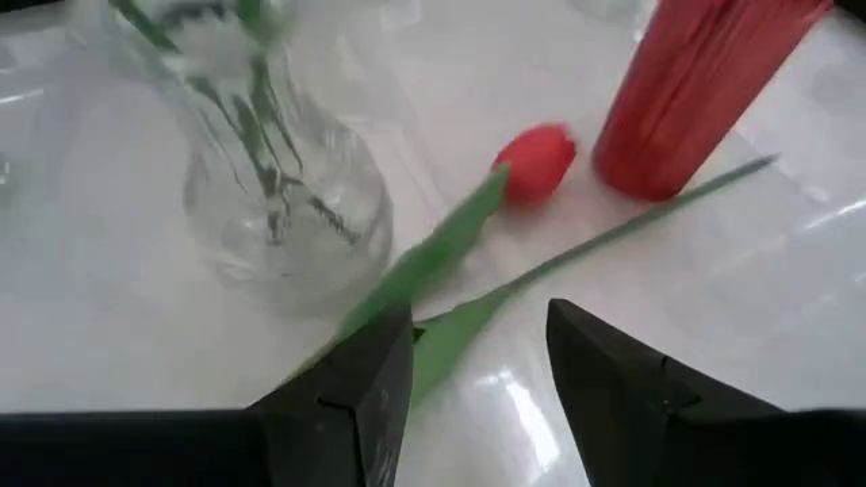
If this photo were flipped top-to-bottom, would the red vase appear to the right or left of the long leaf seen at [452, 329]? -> right
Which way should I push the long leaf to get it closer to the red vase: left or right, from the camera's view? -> right
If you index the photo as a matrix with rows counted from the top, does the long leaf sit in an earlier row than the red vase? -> no
